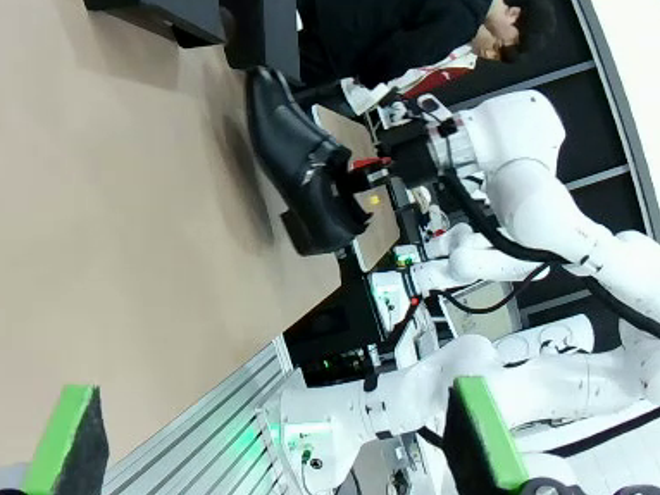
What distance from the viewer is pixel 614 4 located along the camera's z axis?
12.636 ft

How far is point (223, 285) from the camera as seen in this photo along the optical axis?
27.85 inches

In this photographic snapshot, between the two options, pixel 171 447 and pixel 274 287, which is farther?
pixel 274 287

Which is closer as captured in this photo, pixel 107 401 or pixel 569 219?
pixel 107 401

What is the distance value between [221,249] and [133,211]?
0.183m

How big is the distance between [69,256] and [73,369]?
0.295 feet

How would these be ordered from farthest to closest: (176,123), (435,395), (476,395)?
(435,395) → (176,123) → (476,395)

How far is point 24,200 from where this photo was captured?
41.2cm

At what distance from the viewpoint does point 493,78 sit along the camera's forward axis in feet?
14.129

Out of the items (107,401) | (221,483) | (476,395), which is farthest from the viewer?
(221,483)

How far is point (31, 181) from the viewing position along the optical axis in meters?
0.425

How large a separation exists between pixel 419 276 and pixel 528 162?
1549 mm

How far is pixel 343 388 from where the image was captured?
1069mm

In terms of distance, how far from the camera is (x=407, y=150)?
32.85 inches

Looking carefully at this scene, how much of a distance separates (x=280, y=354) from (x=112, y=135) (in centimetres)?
69.1

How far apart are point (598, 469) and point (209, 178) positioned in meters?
3.836

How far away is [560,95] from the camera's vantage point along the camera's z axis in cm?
419.9

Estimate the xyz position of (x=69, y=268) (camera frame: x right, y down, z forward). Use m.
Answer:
(-0.195, 0.017, 0.442)

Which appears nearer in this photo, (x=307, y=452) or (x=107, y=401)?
(x=107, y=401)

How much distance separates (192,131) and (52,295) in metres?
0.381

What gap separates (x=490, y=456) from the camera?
0.147m

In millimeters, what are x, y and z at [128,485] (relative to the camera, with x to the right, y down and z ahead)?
(-221, 269, 640)

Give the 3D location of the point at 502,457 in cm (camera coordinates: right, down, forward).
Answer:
(4.4, 5.3, 14.7)
